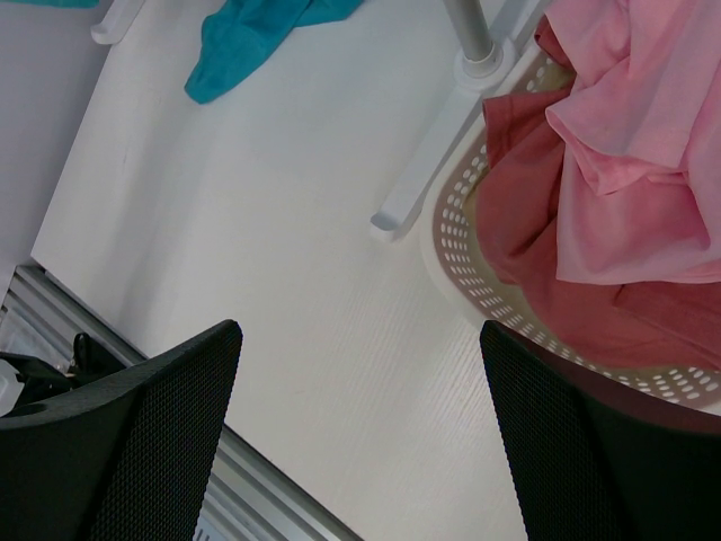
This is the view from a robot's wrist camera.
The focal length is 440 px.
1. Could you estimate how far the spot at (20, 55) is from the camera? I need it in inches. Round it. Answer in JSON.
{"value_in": 23}
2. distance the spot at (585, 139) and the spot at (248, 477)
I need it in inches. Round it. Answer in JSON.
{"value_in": 18}
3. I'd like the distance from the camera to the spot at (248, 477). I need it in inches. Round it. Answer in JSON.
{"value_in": 19}
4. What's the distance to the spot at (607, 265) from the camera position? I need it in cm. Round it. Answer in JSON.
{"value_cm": 24}
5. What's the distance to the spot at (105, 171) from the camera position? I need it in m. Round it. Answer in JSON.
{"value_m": 0.63}
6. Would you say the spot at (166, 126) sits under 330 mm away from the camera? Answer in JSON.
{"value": false}
